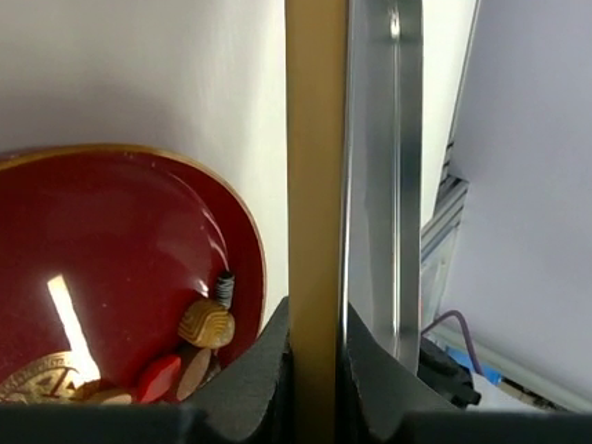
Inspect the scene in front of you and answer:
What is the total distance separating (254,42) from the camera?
1.010 feet

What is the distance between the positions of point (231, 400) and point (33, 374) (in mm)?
234

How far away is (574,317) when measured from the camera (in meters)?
0.774

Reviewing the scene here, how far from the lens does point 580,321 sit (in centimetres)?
77.1

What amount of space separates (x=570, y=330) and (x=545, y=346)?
0.199 ft

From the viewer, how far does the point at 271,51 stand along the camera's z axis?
0.322 metres

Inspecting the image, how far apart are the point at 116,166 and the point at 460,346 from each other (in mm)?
765

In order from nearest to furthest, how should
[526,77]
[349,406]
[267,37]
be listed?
1. [349,406]
2. [267,37]
3. [526,77]

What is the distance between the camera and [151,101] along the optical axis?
26.6cm

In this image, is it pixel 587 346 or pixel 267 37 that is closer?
pixel 267 37

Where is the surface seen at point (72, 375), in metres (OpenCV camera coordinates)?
(-0.119, 0.082, 0.292)

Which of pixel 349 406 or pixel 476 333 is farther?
pixel 476 333

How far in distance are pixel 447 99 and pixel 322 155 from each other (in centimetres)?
53.6

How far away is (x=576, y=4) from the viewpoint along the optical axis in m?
0.566

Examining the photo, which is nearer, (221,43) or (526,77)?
(221,43)

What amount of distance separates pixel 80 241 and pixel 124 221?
0.025 meters

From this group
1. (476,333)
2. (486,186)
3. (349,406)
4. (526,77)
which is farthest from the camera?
(476,333)

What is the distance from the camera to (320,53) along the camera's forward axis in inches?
3.47

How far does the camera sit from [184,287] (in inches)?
13.35

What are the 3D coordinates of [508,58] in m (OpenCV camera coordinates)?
(0.256, -0.197, 0.642)

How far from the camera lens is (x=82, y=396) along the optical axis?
0.996ft

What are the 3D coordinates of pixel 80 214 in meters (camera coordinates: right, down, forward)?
(-0.099, -0.003, 0.254)

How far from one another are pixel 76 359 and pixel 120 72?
0.494 feet
